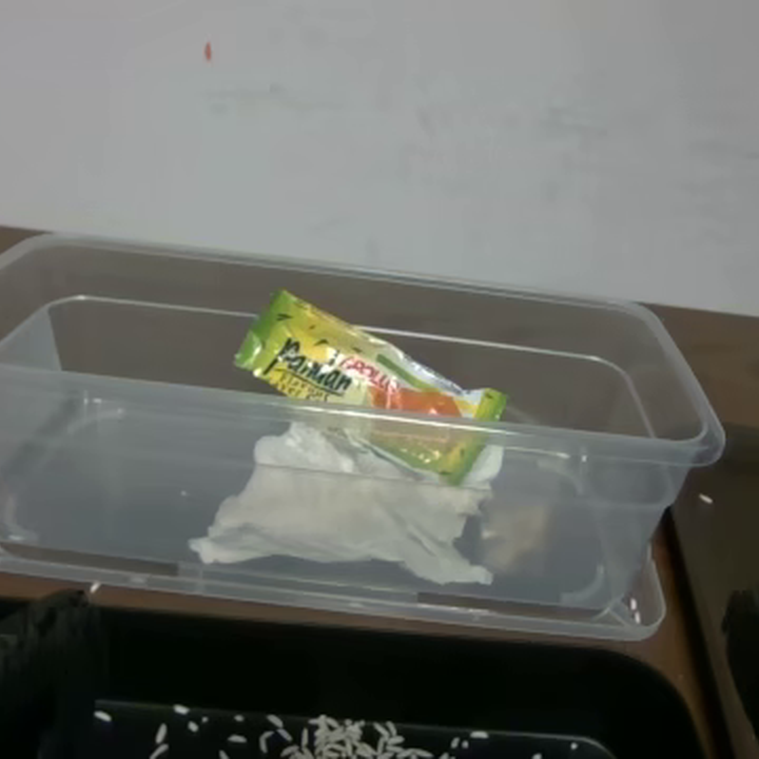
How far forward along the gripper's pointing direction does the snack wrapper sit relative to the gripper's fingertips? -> Something like 246 mm.
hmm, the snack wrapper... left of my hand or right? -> I'm going with left.
